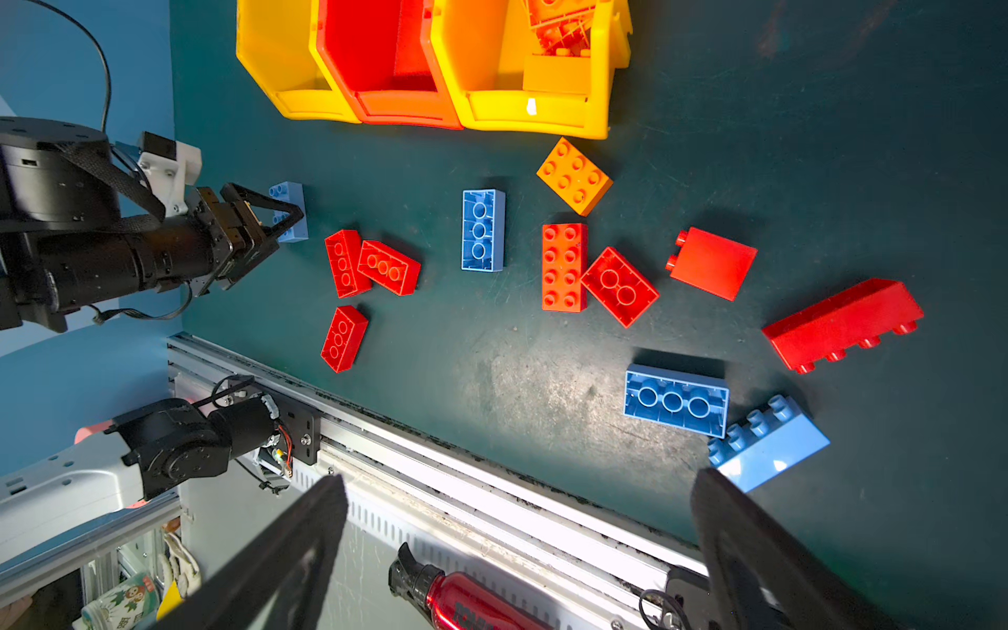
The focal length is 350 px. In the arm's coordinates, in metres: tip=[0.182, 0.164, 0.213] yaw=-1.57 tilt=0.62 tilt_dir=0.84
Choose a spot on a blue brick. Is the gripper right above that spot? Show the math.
Blue brick: pixel (677, 399)
Where the gripper would land: (622, 344)
Gap right in the image ≈ 0.039 m
Gap up in the image ≈ -0.029 m
Image right, in the arm's axes = (cos(yaw), sin(yaw)) = (cos(-1.57), sin(-1.57)) = (0.001, -1.000)
Image up, in the arm's axes = (-sin(yaw), cos(yaw)) = (1.000, 0.001)
Move = gap right × image right + gap up × image up = 0.039 × (0.001, -1.000) + (-0.029) × (1.000, 0.001) = (-0.029, -0.039) m
Goal = tip + move = (0.182, 0.164) + (-0.029, -0.039) = (0.153, 0.125) m
Length of the move = √((-0.029)² + (-0.039)²) = 0.049 m
Lined up (within 0.02 m)? 0.049 ≥ 0.02, so no
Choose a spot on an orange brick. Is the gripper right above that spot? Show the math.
Orange brick: pixel (568, 171)
Where the gripper would land: (622, 344)
Gap right in the image ≈ -0.039 m
Gap up in the image ≈ 0.123 m
Image right, in the arm's axes = (cos(yaw), sin(yaw)) = (cos(-1.57), sin(-1.57)) = (0.001, -1.000)
Image up, in the arm's axes = (-sin(yaw), cos(yaw)) = (1.000, 0.001)
Move = gap right × image right + gap up × image up = -0.039 × (0.001, -1.000) + 0.123 × (1.000, 0.001) = (0.123, 0.039) m
Goal = tip + move = (0.182, 0.164) + (0.123, 0.039) = (0.305, 0.203) m
Length of the move = √(0.123² + 0.039²) = 0.129 m
Lined up (within 0.02 m)? 0.129 ≥ 0.02, so no
